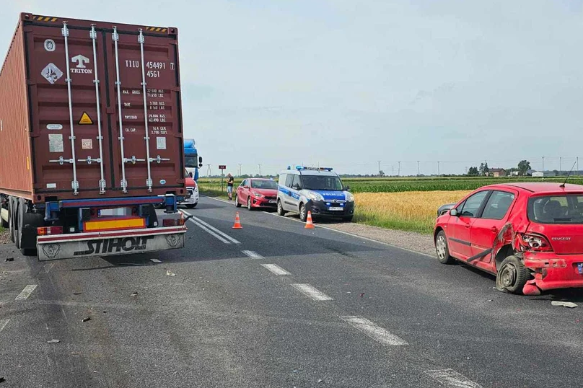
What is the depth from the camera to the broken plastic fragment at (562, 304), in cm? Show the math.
Edges: (551, 302), (577, 306)
True size across the view: about 32.7 cm
Apparent size = sqrt((577 - 551)^2 + (306 - 302)^2) = 26 px
Focal length: about 600 px
Distance from the camera = focal length * true size / apparent size = 600 * 32.7 / 26 = 754.6 cm
